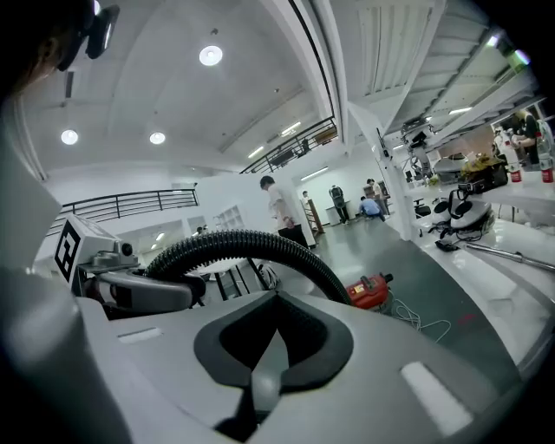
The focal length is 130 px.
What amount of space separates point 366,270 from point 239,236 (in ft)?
6.11

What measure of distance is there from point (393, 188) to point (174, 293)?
2285mm

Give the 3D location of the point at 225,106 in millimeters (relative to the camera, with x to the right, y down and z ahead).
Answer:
(-1907, -4409, 3717)

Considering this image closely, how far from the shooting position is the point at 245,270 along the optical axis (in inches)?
131.90

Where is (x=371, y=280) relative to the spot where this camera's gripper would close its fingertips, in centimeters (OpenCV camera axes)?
(59.7, 29.8, 57.4)

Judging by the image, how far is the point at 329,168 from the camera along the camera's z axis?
4.99 metres

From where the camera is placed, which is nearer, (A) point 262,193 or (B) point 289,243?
(B) point 289,243

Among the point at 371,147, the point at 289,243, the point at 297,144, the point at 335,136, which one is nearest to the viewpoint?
the point at 289,243

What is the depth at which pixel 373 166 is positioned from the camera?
435.9cm

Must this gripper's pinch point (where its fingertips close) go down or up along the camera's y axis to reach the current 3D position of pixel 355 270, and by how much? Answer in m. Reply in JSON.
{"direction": "down", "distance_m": 0.570}

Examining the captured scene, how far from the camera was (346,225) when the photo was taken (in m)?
4.17

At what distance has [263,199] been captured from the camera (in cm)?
361.0

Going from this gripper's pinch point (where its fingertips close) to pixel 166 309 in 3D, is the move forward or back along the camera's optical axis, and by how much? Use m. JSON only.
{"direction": "back", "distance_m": 0.022}

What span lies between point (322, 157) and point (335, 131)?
1080 millimetres

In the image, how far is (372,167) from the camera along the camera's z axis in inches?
172.23

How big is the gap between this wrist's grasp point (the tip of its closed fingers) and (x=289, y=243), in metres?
0.05

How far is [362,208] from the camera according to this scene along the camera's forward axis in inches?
143.46

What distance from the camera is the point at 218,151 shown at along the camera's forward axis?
19.462 ft

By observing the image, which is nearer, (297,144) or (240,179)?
(240,179)

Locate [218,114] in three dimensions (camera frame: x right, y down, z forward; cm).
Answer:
(-228.4, -424.6, 394.9)

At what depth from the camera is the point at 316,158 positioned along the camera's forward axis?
4.26 m

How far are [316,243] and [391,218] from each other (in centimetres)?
300.4

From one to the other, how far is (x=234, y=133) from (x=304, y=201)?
4.57 meters

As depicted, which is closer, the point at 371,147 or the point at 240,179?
the point at 371,147

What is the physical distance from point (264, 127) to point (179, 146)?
3982mm

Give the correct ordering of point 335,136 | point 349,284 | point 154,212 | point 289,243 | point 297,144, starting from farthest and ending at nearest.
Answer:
point 297,144, point 335,136, point 154,212, point 349,284, point 289,243

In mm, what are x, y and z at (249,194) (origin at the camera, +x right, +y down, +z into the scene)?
(-816, -874, 3748)
